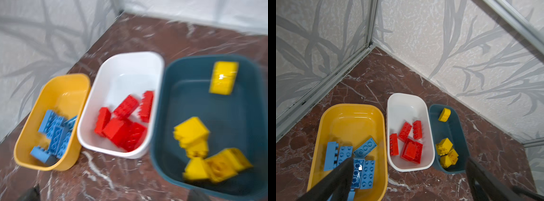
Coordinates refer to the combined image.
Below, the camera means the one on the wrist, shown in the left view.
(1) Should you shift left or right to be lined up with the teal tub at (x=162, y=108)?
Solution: right
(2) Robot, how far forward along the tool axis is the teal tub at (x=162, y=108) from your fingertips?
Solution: 23.2 centimetres
